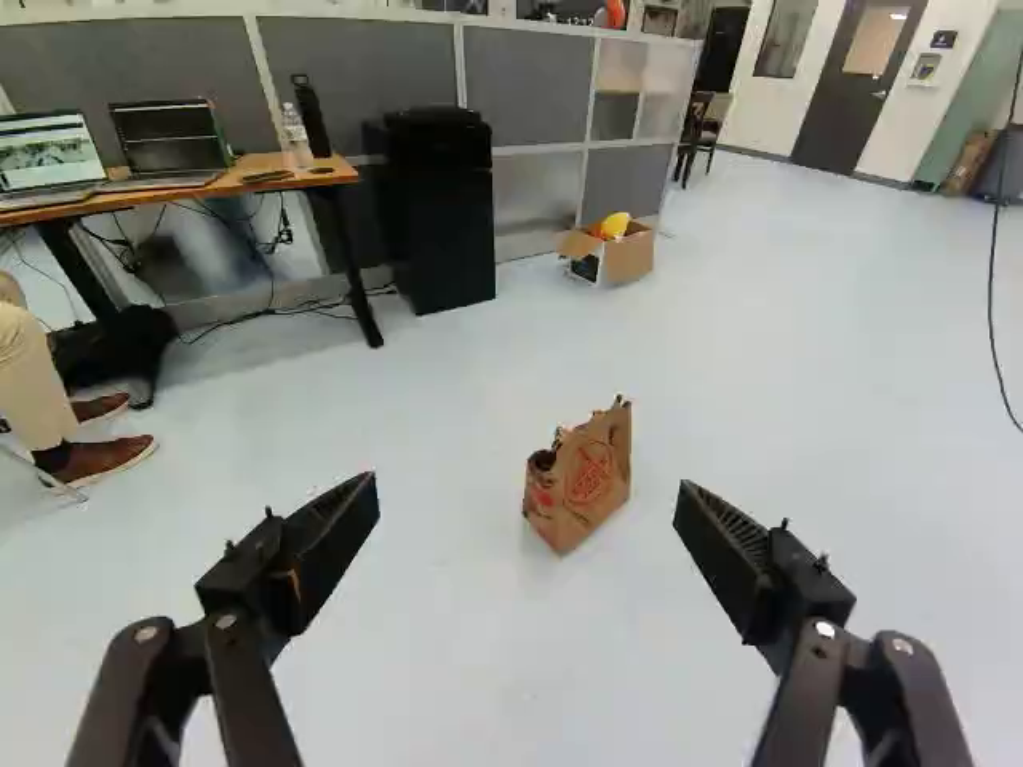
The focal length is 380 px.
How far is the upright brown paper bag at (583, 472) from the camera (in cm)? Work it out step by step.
Real span ≈ 36.5 cm
Opposite edges: (530, 522), (630, 430)
Apparent span = √((630 − 530)² + (522 − 430)²) = 136 px
Depth = focal length × real span / apparent span = 380 × 36.5 / 136 = 102.0 cm
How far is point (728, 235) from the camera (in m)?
3.12
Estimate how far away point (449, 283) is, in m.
1.93
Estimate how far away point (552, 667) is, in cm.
82.2
